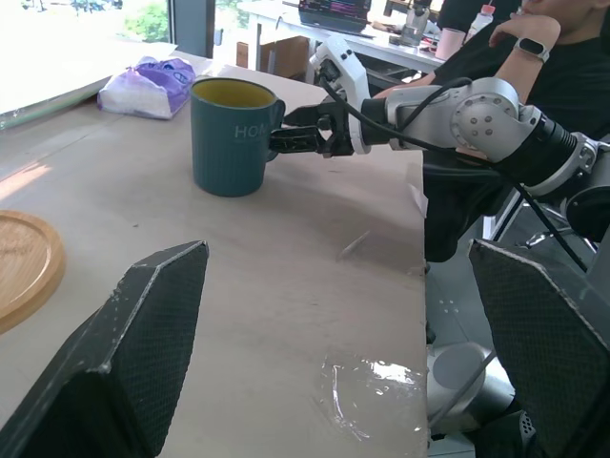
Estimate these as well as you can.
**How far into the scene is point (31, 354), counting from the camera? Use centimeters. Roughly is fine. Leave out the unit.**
22

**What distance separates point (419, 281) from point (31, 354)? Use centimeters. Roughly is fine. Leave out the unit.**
28

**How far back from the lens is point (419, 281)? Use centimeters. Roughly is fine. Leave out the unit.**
32

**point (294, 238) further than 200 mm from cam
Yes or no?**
Yes

